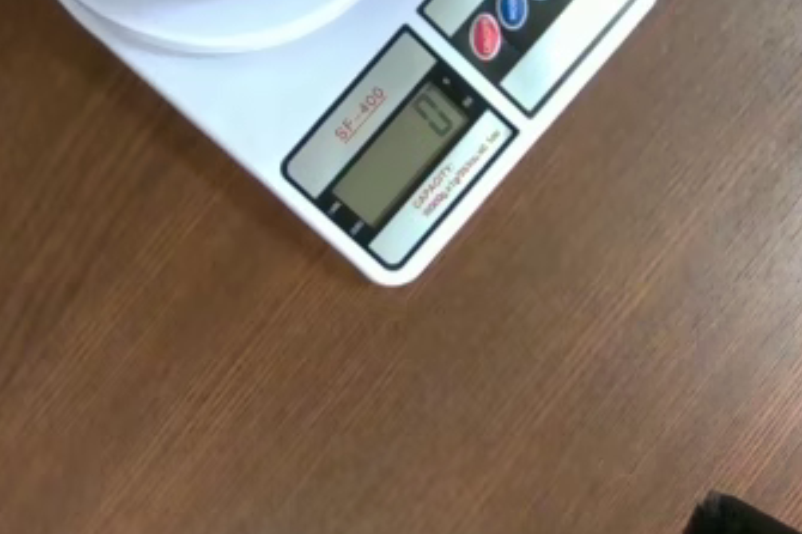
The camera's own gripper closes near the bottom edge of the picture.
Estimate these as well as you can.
Question: Is the white scale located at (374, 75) sitting left or right of the fingertips?
Answer: Right, as far as I can tell.

Question: Say the depth of the white scale. [cm]
Answer: It's about 27.0 centimetres away.

